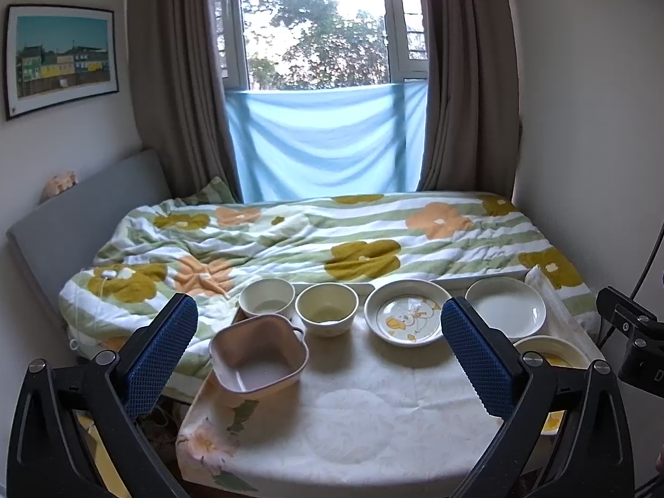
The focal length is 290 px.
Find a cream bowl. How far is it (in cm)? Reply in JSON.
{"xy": [327, 308], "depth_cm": 58.6}
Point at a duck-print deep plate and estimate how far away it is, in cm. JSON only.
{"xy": [408, 312], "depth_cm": 56.9}
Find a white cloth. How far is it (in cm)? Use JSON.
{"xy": [349, 416], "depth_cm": 37.7}
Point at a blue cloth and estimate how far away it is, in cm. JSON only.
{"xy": [326, 143], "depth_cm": 157.6}
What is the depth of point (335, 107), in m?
1.489
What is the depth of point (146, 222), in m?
1.249
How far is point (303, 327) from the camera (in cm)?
57.1
